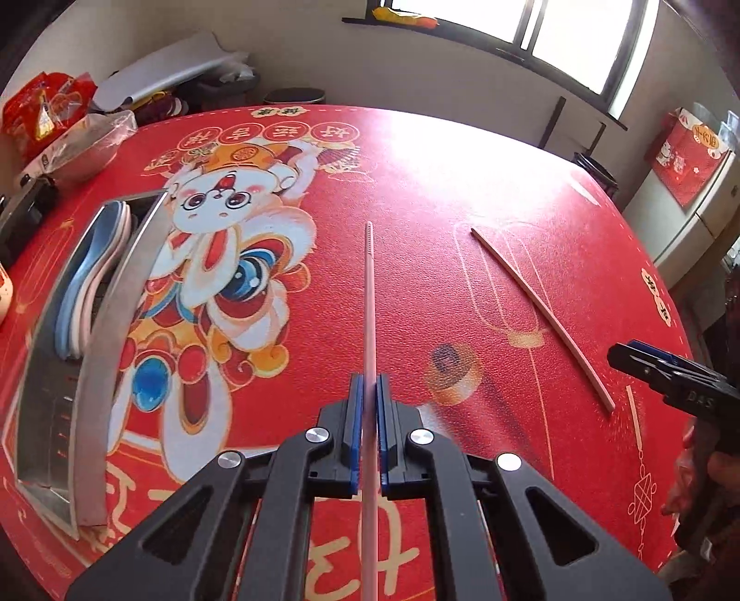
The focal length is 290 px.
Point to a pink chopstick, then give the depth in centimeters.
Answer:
(369, 301), 15.0 centimeters

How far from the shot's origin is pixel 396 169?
12.29 inches

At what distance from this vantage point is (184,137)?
33.5 centimetres

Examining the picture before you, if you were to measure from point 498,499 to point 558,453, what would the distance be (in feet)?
0.529

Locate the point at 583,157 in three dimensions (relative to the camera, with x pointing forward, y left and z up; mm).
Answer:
(863, -966, 671)

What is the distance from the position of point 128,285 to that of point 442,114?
129.9 centimetres

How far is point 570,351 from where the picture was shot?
8.01 inches

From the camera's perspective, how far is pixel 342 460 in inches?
2.71

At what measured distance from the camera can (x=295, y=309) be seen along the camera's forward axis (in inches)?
7.64

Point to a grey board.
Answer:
(171, 70)

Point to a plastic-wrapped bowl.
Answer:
(88, 148)

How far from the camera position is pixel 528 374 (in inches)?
7.39

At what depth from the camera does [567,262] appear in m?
0.269

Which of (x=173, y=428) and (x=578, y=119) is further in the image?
(x=578, y=119)

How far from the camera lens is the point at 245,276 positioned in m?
0.203

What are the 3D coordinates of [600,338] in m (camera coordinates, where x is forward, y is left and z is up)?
(0.217, -0.236, -0.031)

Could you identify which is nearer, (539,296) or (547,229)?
(539,296)

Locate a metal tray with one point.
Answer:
(118, 324)

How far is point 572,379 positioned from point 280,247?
26.9 cm

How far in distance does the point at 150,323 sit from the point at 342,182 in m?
0.230

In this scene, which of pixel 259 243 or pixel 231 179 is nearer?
pixel 259 243
